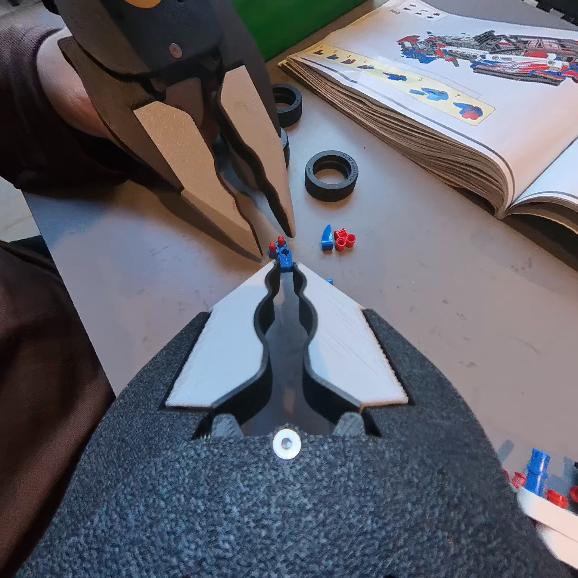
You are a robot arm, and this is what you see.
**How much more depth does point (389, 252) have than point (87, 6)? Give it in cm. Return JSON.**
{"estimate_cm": 8.0}

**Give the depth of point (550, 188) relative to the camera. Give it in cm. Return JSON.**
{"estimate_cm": 16.2}

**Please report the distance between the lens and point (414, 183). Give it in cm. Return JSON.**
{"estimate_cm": 20.6}

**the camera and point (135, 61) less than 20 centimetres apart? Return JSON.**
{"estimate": true}

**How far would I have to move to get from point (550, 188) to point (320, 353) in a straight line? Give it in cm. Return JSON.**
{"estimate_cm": 20.5}

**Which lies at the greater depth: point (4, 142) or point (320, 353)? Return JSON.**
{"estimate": "point (4, 142)"}

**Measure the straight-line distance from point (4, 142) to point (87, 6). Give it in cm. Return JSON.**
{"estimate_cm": 15.6}

